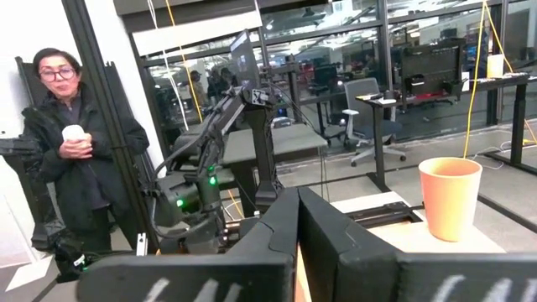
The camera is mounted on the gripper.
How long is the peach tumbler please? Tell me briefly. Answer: I'd say 14.1 cm.
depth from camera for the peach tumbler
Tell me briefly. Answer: 41.9 cm from the camera.
